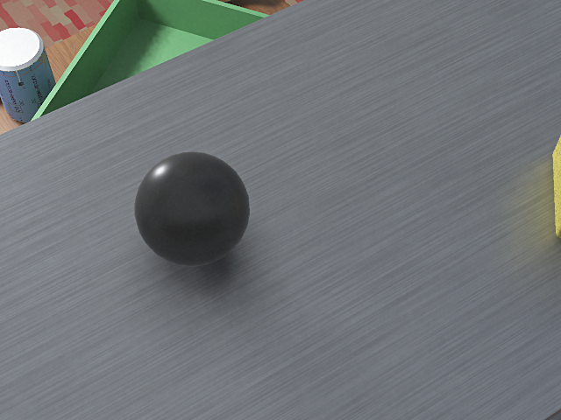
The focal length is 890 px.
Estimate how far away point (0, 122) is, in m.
1.196
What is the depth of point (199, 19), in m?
1.252
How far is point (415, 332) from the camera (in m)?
0.438
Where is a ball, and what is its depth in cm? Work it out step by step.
Position in the image: (192, 208)
Edges: (138, 191), (246, 226)
Span in the image = sqrt((246 - 138)^2 + (226 - 191)^2) = 114 px
Real span ≈ 5.5 cm
Depth = focal length * real span / span in the image = 890 * 5.5 / 114 = 42.9 cm
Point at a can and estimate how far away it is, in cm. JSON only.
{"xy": [24, 73], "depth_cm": 111.4}
